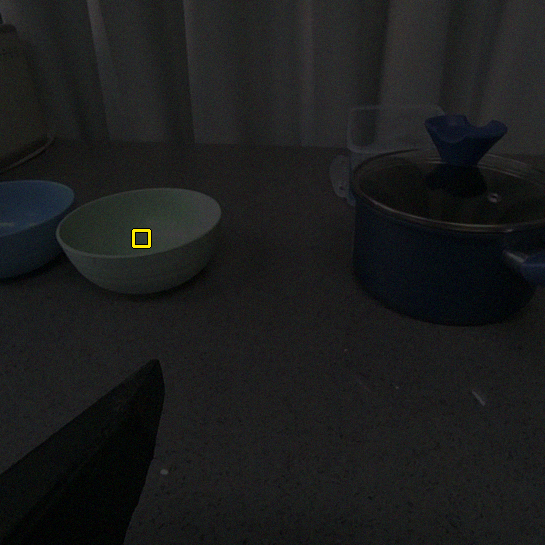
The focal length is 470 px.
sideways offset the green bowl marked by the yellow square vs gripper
left: 17.3 cm

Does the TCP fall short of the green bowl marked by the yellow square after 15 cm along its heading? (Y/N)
Y

